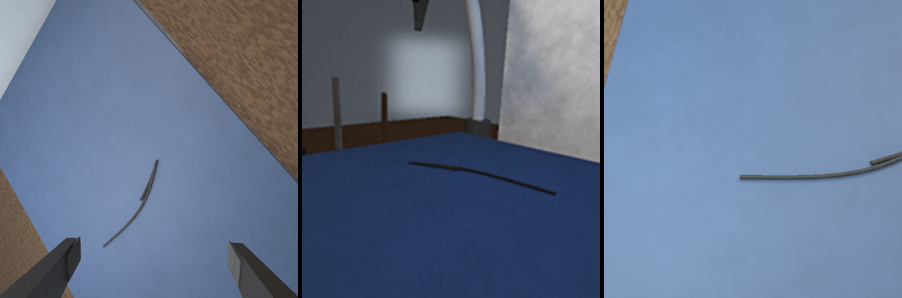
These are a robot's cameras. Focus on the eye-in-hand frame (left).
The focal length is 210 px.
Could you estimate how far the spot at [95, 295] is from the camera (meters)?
0.537 m.

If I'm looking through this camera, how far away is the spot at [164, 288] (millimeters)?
445 mm.

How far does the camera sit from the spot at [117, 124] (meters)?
0.457 m.

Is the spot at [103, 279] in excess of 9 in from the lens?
Yes.

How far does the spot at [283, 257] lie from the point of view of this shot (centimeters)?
33.7 cm.

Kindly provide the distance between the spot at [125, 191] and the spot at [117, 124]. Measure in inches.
5.9 in.

